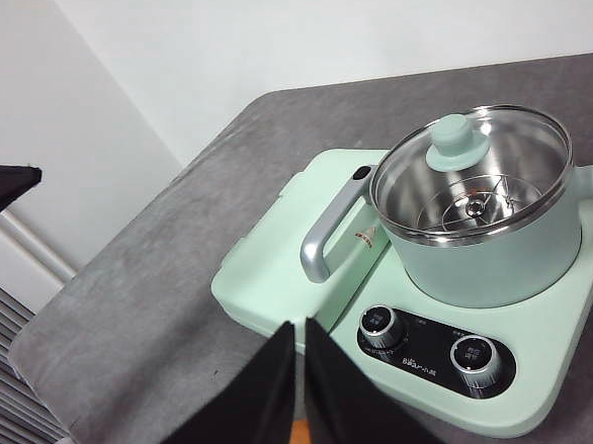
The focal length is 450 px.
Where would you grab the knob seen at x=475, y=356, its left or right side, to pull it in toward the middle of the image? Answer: left
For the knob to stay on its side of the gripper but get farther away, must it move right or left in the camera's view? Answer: right
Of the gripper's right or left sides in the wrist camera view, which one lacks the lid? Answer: left
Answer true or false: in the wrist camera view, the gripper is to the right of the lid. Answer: false
